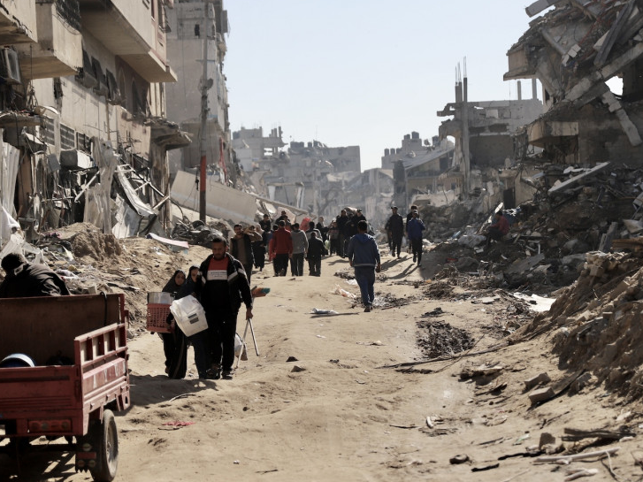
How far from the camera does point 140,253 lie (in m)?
22.2

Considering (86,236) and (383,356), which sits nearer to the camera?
(383,356)

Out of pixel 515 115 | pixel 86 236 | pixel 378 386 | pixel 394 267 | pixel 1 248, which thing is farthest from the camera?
pixel 515 115

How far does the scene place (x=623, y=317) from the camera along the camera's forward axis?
8510mm

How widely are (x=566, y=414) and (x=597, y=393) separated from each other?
46cm

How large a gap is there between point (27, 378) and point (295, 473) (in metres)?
2.05

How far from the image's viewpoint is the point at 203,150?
1355 inches

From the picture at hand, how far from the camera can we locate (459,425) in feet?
26.2

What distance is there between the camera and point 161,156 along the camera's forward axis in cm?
3912

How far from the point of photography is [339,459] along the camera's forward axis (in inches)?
277

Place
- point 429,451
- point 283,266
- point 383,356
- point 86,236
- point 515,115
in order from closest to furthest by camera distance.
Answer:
point 429,451 < point 383,356 < point 86,236 < point 283,266 < point 515,115

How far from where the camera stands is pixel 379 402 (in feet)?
29.9

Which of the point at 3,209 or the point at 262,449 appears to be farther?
the point at 3,209

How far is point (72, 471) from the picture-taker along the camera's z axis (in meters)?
7.22

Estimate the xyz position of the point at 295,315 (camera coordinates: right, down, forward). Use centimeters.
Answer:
(-49, 143, 1698)

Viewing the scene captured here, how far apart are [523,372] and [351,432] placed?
2283mm

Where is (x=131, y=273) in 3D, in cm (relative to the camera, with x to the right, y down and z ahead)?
(-418, 72, 1936)

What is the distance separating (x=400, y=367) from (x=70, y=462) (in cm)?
489

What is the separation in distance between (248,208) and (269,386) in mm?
37492

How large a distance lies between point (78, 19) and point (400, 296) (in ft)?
36.8

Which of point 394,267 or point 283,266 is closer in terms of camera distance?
point 283,266

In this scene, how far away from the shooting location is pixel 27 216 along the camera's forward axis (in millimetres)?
19591

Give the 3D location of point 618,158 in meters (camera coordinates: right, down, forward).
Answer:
(9.69, -2.68, 29.25)
